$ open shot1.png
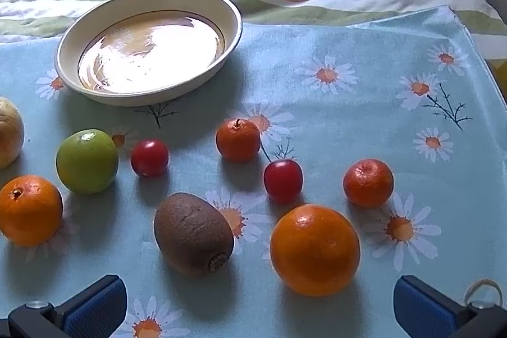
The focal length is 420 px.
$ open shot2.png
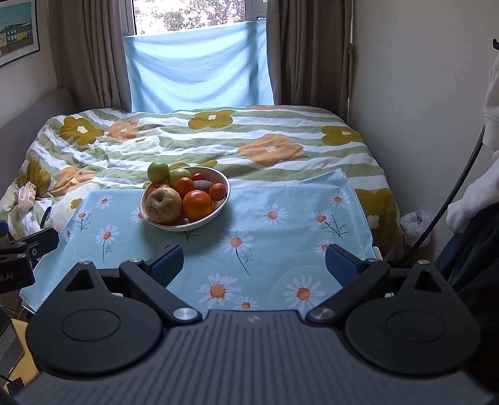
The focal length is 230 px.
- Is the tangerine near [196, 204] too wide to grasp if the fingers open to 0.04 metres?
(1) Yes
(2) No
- 1
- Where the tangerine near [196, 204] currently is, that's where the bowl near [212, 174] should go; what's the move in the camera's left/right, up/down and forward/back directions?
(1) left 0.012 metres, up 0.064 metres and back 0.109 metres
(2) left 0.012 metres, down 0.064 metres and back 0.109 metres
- 2
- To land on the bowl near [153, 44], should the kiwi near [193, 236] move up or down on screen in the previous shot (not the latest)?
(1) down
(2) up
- 2
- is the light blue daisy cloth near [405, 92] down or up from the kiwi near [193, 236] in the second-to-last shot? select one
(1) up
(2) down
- 1
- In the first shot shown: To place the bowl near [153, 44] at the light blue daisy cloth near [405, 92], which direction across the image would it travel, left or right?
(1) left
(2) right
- 2
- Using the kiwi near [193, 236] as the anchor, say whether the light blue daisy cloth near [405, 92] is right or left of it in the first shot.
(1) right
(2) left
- 1
